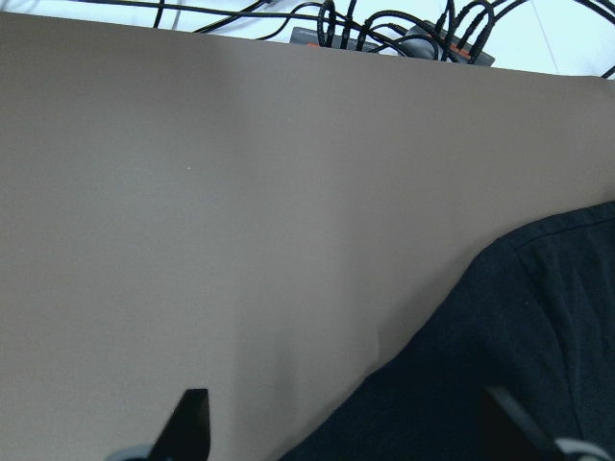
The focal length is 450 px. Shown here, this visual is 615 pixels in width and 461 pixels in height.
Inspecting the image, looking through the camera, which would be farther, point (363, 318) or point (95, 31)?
point (95, 31)

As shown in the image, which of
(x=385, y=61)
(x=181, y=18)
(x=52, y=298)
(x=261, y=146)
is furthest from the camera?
(x=181, y=18)

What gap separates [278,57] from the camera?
319mm

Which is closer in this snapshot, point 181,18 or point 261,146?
point 261,146

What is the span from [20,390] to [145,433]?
66mm

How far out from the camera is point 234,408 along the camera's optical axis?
220 millimetres

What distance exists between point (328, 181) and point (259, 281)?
0.079 m

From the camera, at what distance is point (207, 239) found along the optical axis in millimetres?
256

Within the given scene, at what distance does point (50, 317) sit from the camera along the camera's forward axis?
0.767 ft

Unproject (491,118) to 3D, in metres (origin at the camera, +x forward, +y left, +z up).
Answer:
(0.323, -0.133, 0.083)

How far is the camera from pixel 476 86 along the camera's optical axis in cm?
33.5

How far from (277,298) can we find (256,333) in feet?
0.073

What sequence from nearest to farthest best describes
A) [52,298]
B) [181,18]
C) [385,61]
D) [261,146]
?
[52,298] < [261,146] < [385,61] < [181,18]

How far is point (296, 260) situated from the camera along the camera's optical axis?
255mm

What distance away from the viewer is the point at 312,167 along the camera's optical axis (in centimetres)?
28.4

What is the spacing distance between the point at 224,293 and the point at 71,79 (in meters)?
0.187

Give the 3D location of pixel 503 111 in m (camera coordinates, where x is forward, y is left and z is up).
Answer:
(0.328, -0.143, 0.089)

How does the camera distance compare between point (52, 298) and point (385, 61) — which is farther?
point (385, 61)

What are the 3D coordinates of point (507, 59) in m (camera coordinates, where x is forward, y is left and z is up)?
(0.428, -0.192, 0.167)

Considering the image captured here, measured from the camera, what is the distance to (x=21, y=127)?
28.4cm

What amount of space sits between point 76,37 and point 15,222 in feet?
0.480

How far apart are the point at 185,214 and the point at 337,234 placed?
0.090 m

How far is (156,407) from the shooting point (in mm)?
218
